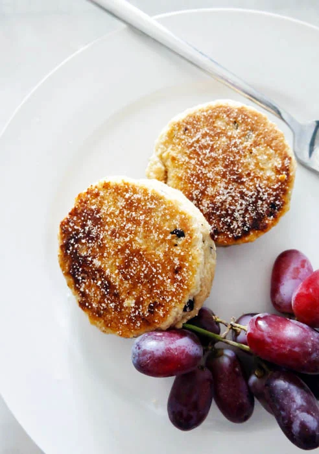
Let me know whether the golden brown welsh cake at <137, 255> exceeds 30 millimeters in width.
A. No
B. Yes
B.
What's the range from the camera to the golden brown welsh cake at <137, 255>?
A. 178 millimeters
B. 273 millimeters
B.
What size is the red grape at <230, 386> along its longest edge?
A. 55 millimeters
B. 16 millimeters
C. 30 millimeters
C.
the depth at the red grape at <230, 386>?
A. 264 millimeters
B. 565 millimeters
A.
